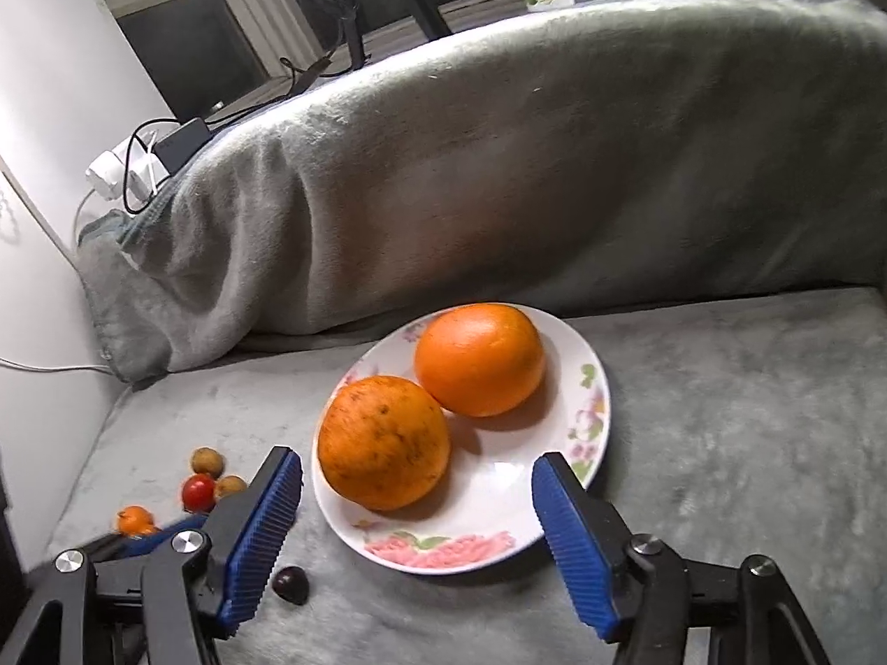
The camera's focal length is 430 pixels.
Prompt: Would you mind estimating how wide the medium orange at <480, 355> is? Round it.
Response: 0.07 m

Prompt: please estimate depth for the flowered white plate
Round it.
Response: 0.21 m

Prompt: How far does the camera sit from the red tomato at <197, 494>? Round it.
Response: 0.30 m

